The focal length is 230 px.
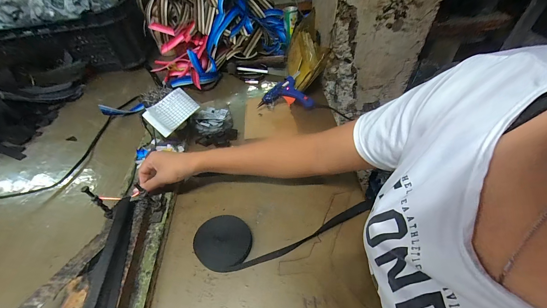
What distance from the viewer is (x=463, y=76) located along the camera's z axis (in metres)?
0.21

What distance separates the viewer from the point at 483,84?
199 millimetres

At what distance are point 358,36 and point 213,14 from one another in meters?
0.54

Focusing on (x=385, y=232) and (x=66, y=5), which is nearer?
(x=385, y=232)

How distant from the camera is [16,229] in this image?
417 millimetres

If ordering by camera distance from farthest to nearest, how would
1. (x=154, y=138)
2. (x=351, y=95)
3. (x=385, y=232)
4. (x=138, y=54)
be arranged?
(x=138, y=54) → (x=351, y=95) → (x=154, y=138) → (x=385, y=232)

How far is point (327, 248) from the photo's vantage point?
0.37m

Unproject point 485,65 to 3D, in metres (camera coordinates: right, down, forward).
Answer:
(0.187, -0.078, 0.205)

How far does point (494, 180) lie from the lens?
17.4 centimetres

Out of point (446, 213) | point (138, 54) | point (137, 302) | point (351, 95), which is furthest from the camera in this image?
point (138, 54)

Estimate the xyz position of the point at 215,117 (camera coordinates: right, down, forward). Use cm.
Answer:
(-14.1, -8.8, 55.7)

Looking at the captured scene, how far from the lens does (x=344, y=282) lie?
33.1cm

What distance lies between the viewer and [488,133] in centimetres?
18.5

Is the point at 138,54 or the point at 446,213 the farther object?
the point at 138,54

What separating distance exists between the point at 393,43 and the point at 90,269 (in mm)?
705

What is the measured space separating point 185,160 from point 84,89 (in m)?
0.64

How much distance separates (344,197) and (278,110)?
0.29 meters

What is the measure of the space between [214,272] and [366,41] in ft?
1.82

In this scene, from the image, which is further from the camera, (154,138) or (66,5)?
(66,5)

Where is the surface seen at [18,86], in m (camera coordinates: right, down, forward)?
(-0.748, -0.198, 0.679)

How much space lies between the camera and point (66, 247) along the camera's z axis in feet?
1.29

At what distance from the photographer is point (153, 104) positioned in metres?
0.47

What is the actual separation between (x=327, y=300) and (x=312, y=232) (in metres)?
0.10
